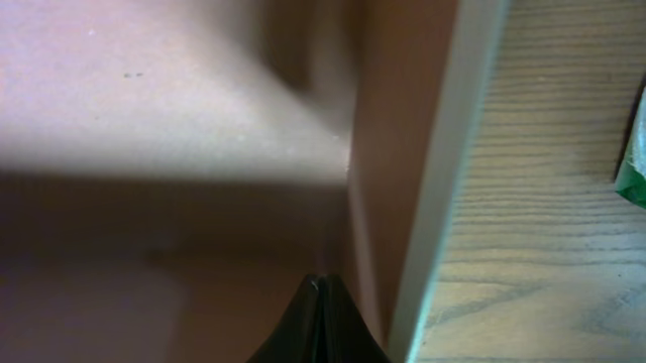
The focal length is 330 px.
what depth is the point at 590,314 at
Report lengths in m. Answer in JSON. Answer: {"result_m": 0.203}
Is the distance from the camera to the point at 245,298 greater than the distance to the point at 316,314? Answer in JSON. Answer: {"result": true}
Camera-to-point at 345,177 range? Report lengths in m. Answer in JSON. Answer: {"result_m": 0.156}
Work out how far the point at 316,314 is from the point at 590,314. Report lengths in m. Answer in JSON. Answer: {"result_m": 0.217}
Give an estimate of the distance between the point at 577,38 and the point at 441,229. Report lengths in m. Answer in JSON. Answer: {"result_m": 0.102}
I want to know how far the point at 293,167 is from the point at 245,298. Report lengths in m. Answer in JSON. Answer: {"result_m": 0.085}
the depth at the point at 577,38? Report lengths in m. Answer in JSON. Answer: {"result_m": 0.137}
